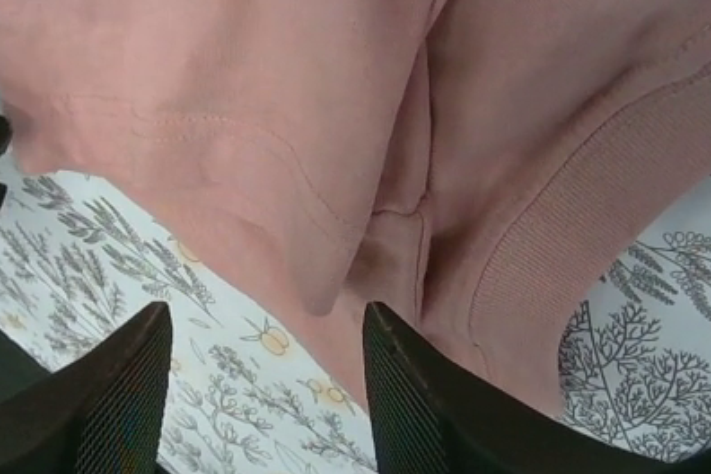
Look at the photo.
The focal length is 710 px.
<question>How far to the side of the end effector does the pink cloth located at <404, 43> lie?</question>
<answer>2.9 cm right.</answer>
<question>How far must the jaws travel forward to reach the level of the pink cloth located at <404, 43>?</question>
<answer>About 4.4 cm.</answer>
